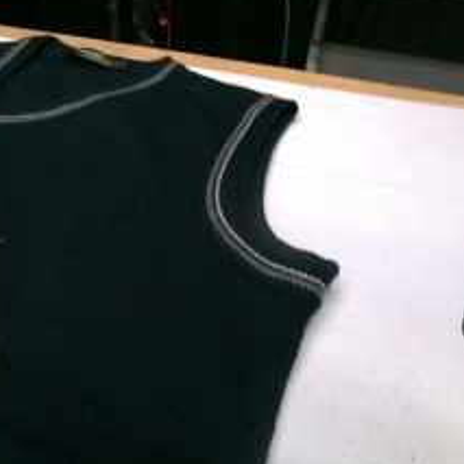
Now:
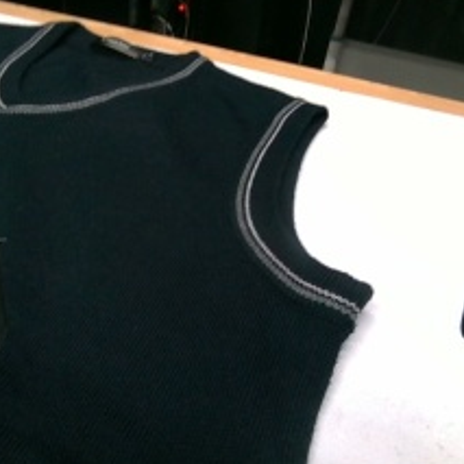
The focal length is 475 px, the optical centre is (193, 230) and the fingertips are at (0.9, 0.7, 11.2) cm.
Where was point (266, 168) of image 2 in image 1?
[236, 161]
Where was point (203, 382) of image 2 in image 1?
[172, 361]
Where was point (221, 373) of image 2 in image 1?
[189, 351]
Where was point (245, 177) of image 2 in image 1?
[215, 170]
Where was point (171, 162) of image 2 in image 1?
[143, 160]
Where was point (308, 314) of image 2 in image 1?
[274, 292]
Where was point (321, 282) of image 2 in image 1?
[287, 261]
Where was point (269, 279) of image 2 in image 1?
[237, 263]
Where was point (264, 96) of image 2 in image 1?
[235, 95]
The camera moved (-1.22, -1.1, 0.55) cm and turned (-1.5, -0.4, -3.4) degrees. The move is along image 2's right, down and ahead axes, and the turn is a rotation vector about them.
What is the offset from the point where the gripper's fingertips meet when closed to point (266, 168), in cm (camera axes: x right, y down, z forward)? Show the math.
Same point in image 1: (236, 161)
Lens distortion: small
With the camera's turn undone = (236, 161) rotated by (1.5, 0.4, 3.4) degrees = (244, 151)
Disparity in x = 244 − 266 = -22 px
Pixels from centre = 244 − 193 = 51 px
Depth = (focal length × move right − pixels from centre × move ahead) ÷ disparity = (475 × (-1.22) − 51 × 0.55) ÷ (-22) = (-579.5 − 28.05) ÷ (-22) = -607.55 ÷ (-22) = 27.6 cm
Right of the camera = (x − centre x) × depth ÷ focal length = (266 − 193) × 27.6 ÷ 475 = 4.2 cm
Down from the camera = (y − centre y) × depth ÷ focal length = (168 − 230) × 27.6 ÷ 475 = -3.6 cm
From the fingertips = (right, down, depth) − fingertips = (4.2, -3.6, 27.6) − (0.9, 0.7, 11.2) = (3.3, -4.3, 16.4) cm
Between the fingers? no
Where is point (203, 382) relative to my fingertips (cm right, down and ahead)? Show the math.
Same point in image 1: (172, 361)
Lens distortion: small
With the camera's turn undone = (172, 361) rotated by (1.5, 0.4, 3.4) degrees = (168, 346)
Disparity in y = 346 − 382 = -36 px
Pixels from centre = 346 − 230 = 116 px
Depth = (focal length × move down − pixels from centre × move ahead) ÷ disparity = (475 × (-1.1) − 116 × 0.55) ÷ (-36) = (-522.5 − 63.8) ÷ (-36) = -586.3 ÷ (-36) = 16.3 cm
Right of the camera = (x − centre x) × depth ÷ focal length = (203 − 193) × 16.3 ÷ 475 = 0.3 cm
Down from the camera = (y − centre y) × depth ÷ focal length = (382 − 230) × 16.3 ÷ 475 = 5.2 cm
From the fingertips = (right, down, depth) − fingertips = (0.3, 5.2, 16.3) − (0.9, 0.7, 11.2) = (-0.6, 4.5, 5.1) cm
Between the fingers? no
